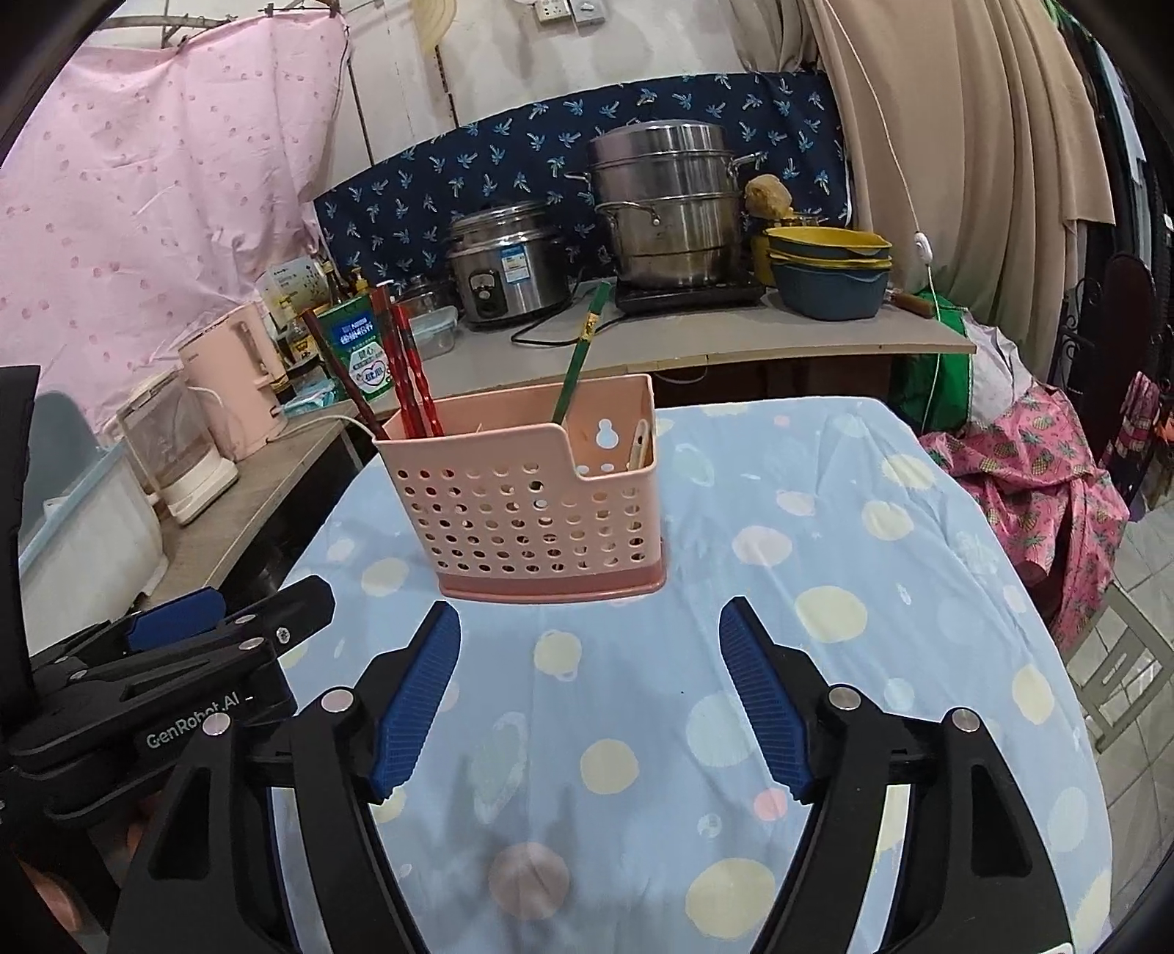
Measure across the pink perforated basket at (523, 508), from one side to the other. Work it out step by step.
Physical size ≈ 15.9 cm
Edges: (511, 389), (533, 601)
Size in the image = √((533 - 511)² + (601 - 389)²) = 213 px
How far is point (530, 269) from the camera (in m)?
0.849
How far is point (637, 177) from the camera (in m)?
0.646
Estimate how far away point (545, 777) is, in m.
0.229
